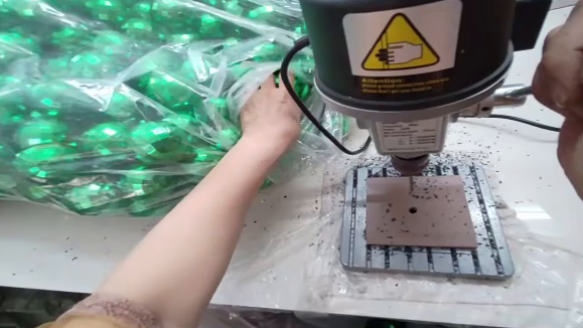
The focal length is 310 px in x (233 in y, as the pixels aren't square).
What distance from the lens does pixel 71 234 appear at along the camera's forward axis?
22.08 inches

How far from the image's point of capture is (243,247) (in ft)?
1.407

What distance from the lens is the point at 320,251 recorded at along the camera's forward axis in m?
0.392

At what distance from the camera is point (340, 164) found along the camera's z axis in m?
0.463

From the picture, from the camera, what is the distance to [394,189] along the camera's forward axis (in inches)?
15.18

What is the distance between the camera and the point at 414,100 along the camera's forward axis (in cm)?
13.0

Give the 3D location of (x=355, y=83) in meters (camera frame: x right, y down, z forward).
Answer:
(0.028, -0.046, 0.135)

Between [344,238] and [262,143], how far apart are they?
17.9cm

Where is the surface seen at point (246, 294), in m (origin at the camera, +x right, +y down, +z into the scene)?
(-0.053, 0.207, 0.386)

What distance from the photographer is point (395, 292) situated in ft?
1.106

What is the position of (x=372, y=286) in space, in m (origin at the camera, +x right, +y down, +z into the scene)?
(0.089, 0.178, 0.347)

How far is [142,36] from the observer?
39.8 cm

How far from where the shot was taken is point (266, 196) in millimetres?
476
